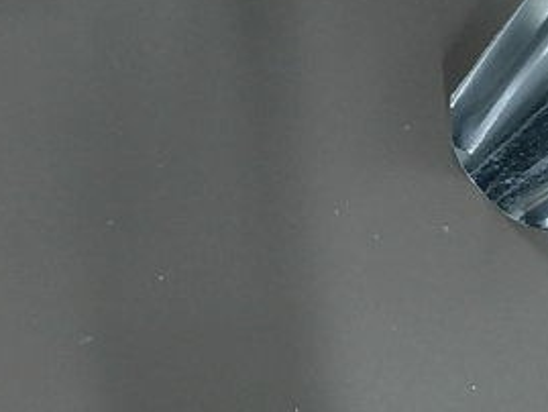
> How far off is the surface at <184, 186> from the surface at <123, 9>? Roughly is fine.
It comes to 8 cm.
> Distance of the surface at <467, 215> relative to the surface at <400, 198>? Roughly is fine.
approx 3 cm
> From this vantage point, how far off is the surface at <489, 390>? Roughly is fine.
Its depth is about 37 cm.
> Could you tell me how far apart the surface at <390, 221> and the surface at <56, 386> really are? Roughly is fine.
Looks like 15 cm.
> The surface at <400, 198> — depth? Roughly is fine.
It's about 37 cm away.
